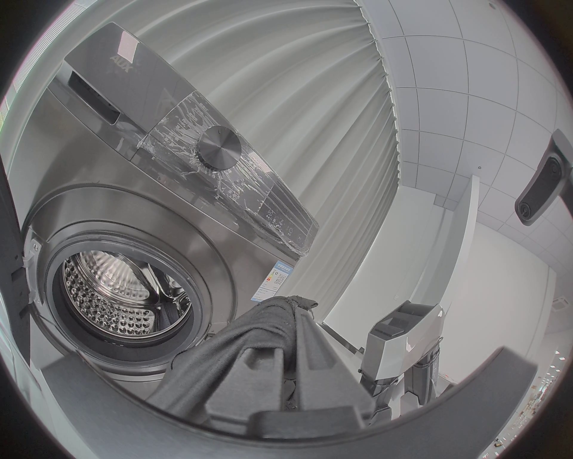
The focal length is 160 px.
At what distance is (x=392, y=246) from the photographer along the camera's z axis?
7.275ft

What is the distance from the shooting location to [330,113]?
806 millimetres

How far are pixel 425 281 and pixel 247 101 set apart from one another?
9.540 feet

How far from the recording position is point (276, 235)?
292mm

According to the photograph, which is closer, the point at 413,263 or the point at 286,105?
the point at 286,105

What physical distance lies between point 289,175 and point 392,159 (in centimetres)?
197.5

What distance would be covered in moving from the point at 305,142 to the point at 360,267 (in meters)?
2.255

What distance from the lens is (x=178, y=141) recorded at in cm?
14.7

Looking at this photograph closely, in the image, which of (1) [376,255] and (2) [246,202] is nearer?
(2) [246,202]

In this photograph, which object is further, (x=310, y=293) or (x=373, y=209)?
(x=373, y=209)

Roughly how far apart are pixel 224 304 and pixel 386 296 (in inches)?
98.64

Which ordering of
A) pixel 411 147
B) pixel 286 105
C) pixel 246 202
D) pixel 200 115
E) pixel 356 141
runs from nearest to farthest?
pixel 200 115, pixel 246 202, pixel 286 105, pixel 356 141, pixel 411 147

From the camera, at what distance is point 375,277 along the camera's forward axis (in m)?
2.182

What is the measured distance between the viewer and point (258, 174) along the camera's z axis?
23.9 centimetres

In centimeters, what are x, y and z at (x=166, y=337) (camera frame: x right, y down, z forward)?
(-29.8, 26.8, 27.4)

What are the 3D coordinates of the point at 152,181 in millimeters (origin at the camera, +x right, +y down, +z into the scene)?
(-162, -58, 148)

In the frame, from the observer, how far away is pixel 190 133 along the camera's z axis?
15.4cm

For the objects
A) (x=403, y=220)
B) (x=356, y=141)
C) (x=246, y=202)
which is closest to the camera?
(x=246, y=202)

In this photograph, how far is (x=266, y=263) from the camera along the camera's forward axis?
1.028ft

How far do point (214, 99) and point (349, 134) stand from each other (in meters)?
0.949

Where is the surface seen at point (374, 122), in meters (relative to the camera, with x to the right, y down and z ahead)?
(0.846, -1.032, 1.176)

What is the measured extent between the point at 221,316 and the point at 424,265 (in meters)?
2.760

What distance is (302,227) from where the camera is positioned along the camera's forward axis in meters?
0.342
